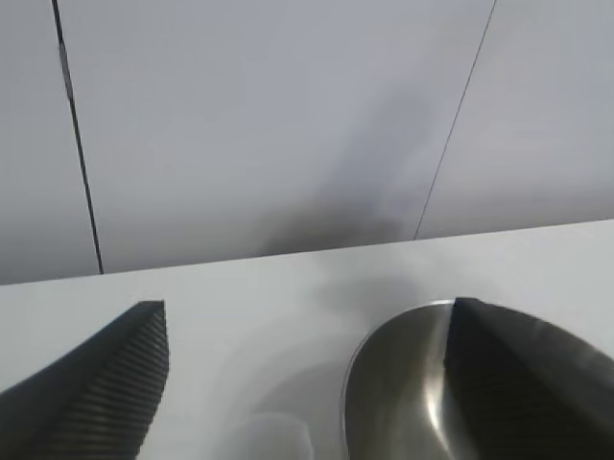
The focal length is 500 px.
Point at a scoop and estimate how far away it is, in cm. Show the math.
Location: (273, 436)
Endpoints: (228, 436), (309, 436)
Size in the image = 309 - 228 = 81 px
True size ~ 5.7 cm
Distance from the camera = focal length * true size / size in the image = 500 * 5.7 / 81 = 35.2 cm
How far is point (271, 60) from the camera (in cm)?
44.7
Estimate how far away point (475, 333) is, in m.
0.106
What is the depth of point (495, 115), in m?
0.578
